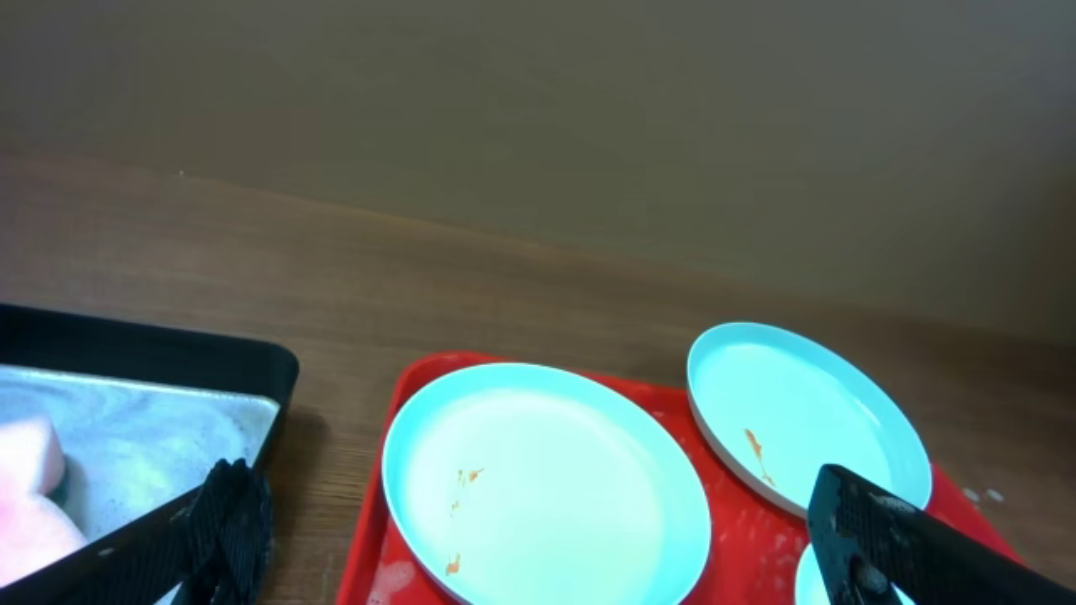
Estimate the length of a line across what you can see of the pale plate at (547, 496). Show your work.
True size ≈ 18.0 cm
Opposite edges: (383, 481), (701, 486)
Size in the image = √((701 - 383)² + (486 - 481)²) = 318 px
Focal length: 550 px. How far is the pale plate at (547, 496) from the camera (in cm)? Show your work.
Distance from the camera = focal length × true size / size in the image = 550 × 18.0 / 318 = 31.1 cm
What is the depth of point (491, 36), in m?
0.498
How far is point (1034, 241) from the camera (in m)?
0.678
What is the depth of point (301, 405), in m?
0.328
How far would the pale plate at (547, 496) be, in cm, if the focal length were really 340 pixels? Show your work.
Distance from the camera = focal length × true size / size in the image = 340 × 18.0 / 318 = 19.2 cm
